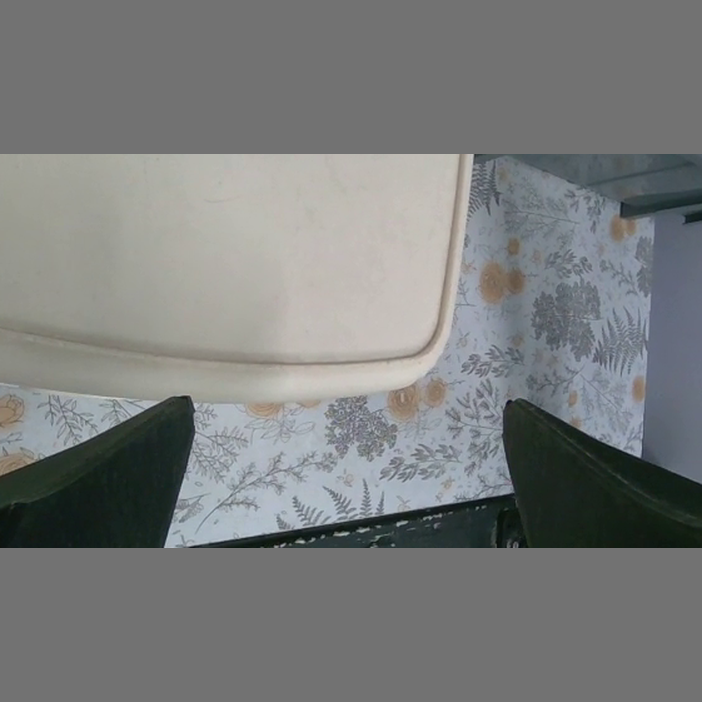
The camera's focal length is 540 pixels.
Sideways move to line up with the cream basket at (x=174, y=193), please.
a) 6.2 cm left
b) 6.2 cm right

a

